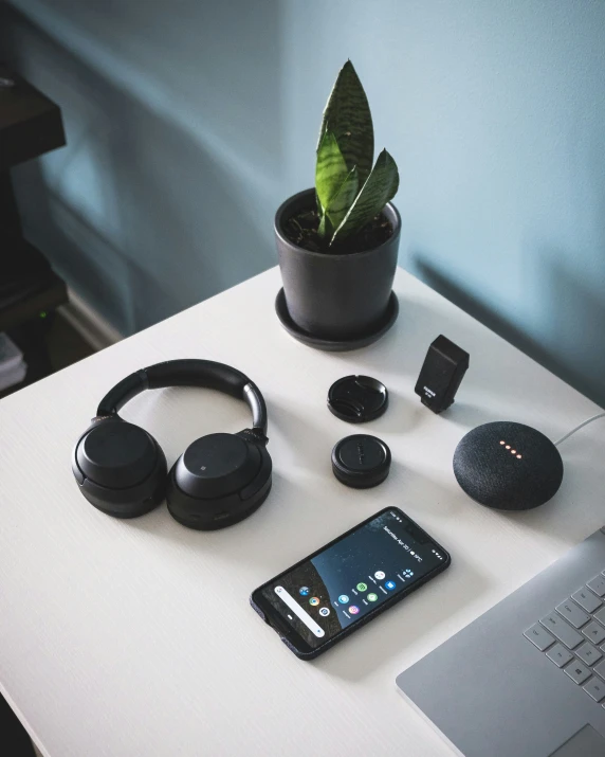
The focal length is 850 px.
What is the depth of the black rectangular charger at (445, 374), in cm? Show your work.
Edges: (454, 343), (427, 407)
True span across the view ≈ 6.5 cm
Span in the image = √((454 - 427)² + (407 - 343)²) = 69 px
Depth = focal length · true span / span in the image = 850 · 6.5 / 69 = 80.1 cm
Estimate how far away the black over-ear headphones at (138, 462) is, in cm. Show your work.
Edges: (72, 459), (271, 459)
True span across the view ≈ 16.6 cm
Span in the image = 271 - 72 = 199 px
Depth = focal length · true span / span in the image = 850 · 16.6 / 199 = 70.9 cm
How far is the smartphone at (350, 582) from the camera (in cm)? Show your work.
Edges: (274, 631), (425, 531)
True span across the view ≈ 14.3 cm
Span in the image = √((425 - 274)² + (631 - 531)²) = 181 px
Depth = focal length · true span / span in the image = 850 · 14.3 / 181 = 67.2 cm
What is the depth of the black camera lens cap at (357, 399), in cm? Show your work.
Edges: (327, 399), (388, 399)
True span across the view ≈ 5.9 cm
Span in the image = 388 - 327 = 61 px
Depth = focal length · true span / span in the image = 850 · 5.9 / 61 = 82.2 cm
